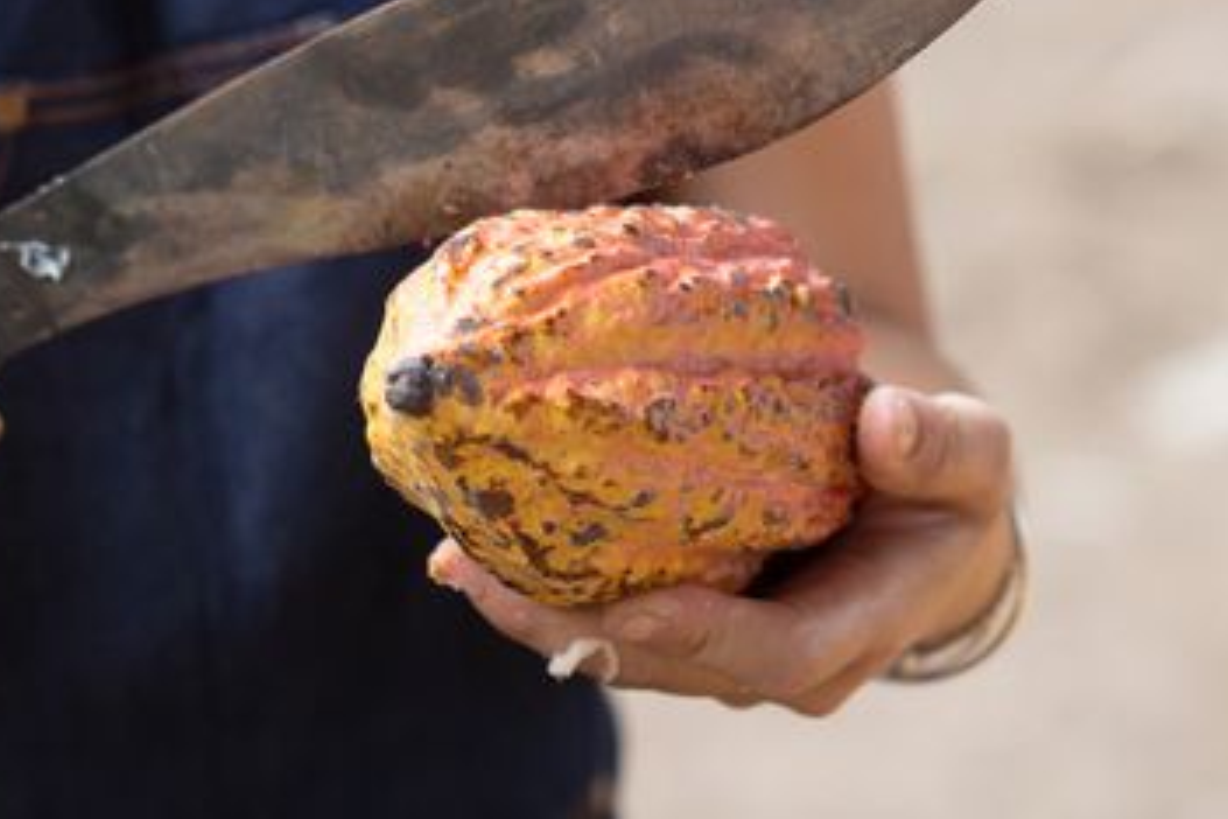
The z-distance from the camera to the machete at (505, 96) is 36.3 inches.
Between the red-tinged cacao pod at (620, 397) and the bracelet at (974, 631), the one closer to the camera is the red-tinged cacao pod.
The range from the camera to pixel (470, 428) is 34.2 inches.
The red-tinged cacao pod at (620, 397) and pixel (432, 218) sit about 3.0 inches from each other.
The distance from the camera to pixel (432, 218) is 36.8 inches.
Looking through the camera, pixel (397, 596) is about 44.2 inches away.
Relative to the camera, pixel (579, 201) sits at a depth of 36.8 inches.
